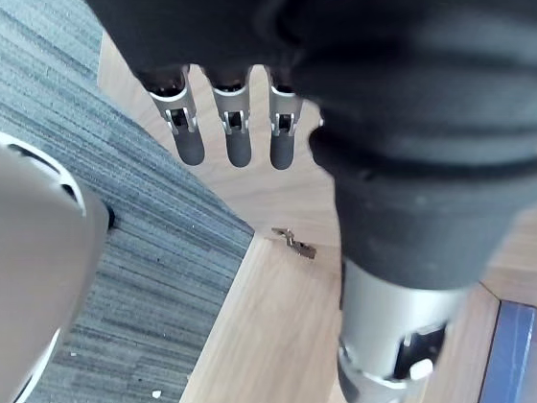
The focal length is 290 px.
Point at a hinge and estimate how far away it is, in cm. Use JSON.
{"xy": [303, 249], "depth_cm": 58.4}
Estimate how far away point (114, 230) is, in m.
0.554
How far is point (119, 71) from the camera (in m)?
0.400
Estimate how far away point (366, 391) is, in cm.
7.1
